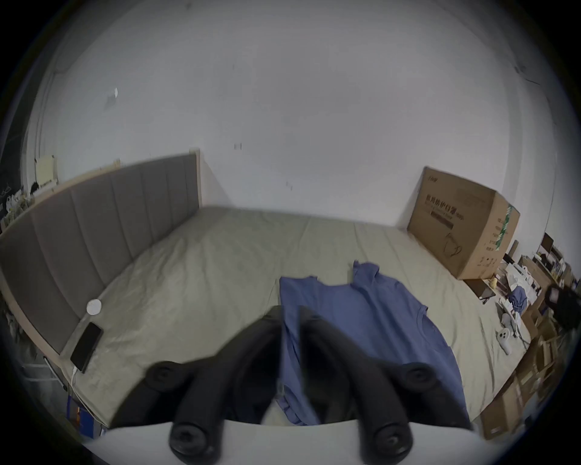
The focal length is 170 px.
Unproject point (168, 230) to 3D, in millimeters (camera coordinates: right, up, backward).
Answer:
(-601, 15, -707)

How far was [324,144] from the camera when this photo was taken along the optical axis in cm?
91.2

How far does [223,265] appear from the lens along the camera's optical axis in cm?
55.3

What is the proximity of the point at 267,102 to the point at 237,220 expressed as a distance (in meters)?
0.70

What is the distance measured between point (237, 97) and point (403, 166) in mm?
1143

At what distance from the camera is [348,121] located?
83.8 centimetres

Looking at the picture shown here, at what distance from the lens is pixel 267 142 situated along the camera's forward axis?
912 mm

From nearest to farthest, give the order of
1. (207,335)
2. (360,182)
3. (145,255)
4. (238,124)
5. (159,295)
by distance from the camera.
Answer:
(207,335) < (159,295) < (145,255) < (238,124) < (360,182)

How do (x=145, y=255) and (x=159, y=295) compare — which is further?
(x=145, y=255)

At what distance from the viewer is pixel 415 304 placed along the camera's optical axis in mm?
454

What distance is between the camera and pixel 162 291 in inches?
15.71

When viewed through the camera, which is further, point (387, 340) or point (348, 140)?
point (348, 140)

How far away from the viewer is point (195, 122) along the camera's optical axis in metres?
0.83

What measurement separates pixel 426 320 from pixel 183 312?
0.71 m

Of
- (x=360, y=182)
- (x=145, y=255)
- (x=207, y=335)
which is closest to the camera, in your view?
(x=207, y=335)

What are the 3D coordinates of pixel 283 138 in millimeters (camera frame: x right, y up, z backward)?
(-39, 551, -900)

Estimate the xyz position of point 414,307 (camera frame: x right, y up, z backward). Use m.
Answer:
(0.410, -0.247, -0.440)

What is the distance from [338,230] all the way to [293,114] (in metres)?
0.72

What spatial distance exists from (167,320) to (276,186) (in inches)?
35.43

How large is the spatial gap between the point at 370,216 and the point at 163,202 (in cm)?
123.2

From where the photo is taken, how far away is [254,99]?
790 mm

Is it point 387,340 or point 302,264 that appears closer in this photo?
point 387,340

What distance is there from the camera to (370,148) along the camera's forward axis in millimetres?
906
